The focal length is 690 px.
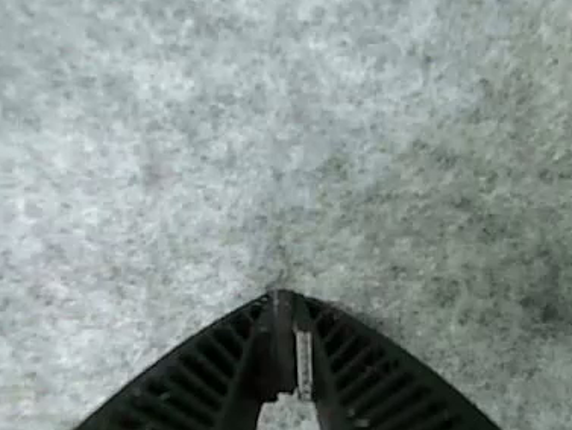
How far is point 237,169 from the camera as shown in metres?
0.13

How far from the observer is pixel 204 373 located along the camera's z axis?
109 millimetres

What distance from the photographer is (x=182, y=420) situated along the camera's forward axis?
0.10 metres

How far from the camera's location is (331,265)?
0.13 meters

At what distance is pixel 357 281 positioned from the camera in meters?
0.14

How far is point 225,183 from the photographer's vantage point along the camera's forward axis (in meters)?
0.13
